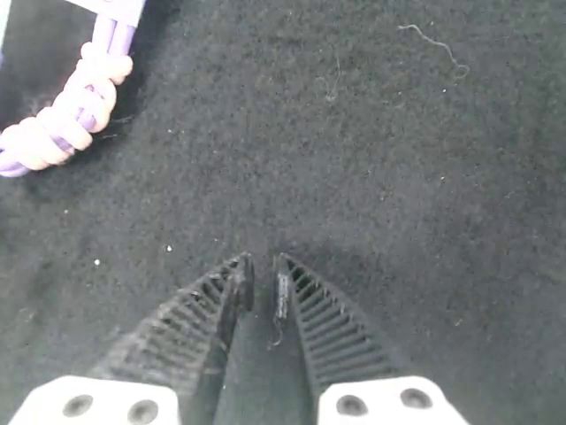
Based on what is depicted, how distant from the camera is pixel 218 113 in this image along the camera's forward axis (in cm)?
15.8

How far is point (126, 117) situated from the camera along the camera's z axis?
15.9 centimetres

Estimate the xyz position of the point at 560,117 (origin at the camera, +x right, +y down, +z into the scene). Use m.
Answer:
(0.106, -0.033, 0.151)

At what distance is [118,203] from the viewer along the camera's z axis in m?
0.157

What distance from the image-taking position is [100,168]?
0.518ft

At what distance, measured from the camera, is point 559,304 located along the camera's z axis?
14.7cm

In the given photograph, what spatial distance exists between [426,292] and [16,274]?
15.6cm

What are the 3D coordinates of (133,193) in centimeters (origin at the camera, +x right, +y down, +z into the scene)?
(-5.6, -0.5, 15.7)

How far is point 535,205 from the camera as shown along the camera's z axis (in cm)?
15.0

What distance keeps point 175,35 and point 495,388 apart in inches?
7.07

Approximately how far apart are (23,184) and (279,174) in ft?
0.330

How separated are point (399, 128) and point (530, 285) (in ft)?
0.245

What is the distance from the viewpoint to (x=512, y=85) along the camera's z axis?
0.153 meters

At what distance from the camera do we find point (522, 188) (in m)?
0.150

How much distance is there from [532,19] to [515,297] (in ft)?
0.350

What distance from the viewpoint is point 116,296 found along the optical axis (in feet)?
0.505

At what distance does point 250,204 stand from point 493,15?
0.390ft

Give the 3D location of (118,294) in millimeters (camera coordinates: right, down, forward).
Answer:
(-61, 34, 154)
